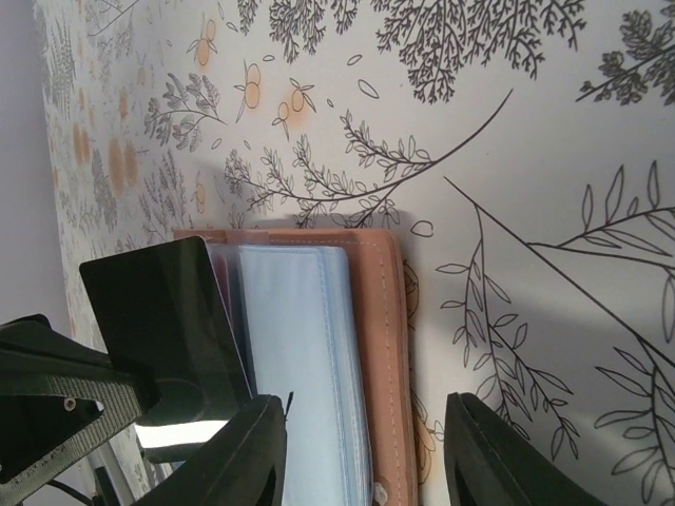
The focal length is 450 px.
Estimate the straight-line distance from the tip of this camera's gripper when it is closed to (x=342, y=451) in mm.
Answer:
40

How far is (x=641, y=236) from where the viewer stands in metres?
0.068

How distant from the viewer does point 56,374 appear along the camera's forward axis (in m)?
0.176

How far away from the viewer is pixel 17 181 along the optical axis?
619mm

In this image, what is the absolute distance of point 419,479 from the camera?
0.116 meters

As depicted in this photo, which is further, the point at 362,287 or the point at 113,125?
the point at 113,125

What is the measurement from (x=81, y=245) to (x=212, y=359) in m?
0.399

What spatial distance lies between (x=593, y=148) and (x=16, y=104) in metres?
0.717

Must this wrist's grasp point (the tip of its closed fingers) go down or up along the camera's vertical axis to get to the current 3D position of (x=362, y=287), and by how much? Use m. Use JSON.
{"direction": "up", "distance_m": 0.026}

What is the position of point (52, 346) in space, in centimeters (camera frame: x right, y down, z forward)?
(-11.9, 3.9, 19.4)

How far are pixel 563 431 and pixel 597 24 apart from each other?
0.235ft

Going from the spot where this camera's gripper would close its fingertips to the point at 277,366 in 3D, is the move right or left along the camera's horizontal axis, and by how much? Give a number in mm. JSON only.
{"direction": "left", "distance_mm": 27}

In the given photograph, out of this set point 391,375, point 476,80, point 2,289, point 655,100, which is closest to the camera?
point 655,100

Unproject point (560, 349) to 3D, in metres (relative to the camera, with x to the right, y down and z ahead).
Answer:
(0.041, 0.018, 0.081)

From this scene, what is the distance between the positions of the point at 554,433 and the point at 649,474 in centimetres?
1.6

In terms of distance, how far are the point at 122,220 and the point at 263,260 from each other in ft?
0.746

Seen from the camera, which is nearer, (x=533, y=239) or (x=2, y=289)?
(x=533, y=239)

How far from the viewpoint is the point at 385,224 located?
115 mm

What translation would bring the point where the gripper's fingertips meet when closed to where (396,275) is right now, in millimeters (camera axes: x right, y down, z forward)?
(7, -29, 14)

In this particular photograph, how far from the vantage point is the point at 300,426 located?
14.7 centimetres

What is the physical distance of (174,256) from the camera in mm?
166

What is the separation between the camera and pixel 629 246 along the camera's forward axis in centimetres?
7.0

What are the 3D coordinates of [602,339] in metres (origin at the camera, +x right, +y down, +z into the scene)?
(0.046, 0.015, 0.075)

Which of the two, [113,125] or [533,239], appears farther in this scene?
[113,125]

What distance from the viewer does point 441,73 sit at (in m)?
0.096

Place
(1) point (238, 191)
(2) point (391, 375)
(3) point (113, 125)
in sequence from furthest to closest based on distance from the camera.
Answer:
(3) point (113, 125), (1) point (238, 191), (2) point (391, 375)

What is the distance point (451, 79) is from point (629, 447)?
0.077 m
